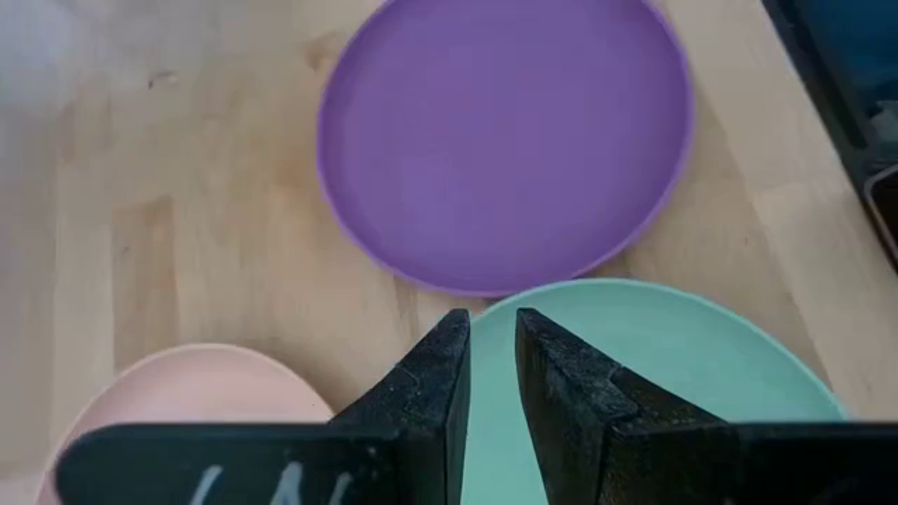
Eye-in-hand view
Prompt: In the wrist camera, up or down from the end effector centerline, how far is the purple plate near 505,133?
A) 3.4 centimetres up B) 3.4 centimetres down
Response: A)

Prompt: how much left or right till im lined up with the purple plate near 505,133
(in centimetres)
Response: 1.9 centimetres right

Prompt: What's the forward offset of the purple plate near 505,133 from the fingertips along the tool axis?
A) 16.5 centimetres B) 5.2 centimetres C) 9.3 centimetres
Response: A)

